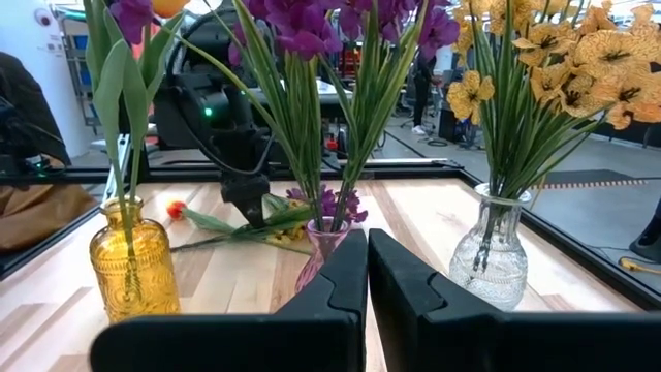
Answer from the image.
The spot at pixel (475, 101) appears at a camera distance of 258 mm.
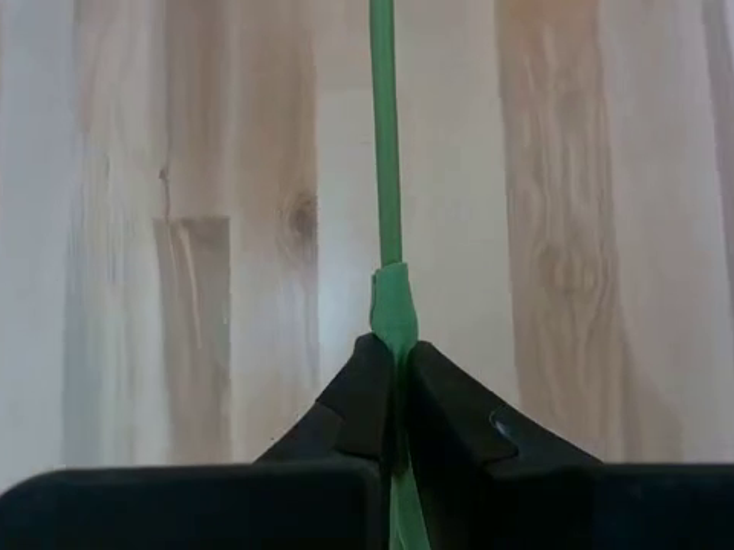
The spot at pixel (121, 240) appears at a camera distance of 250 mm.
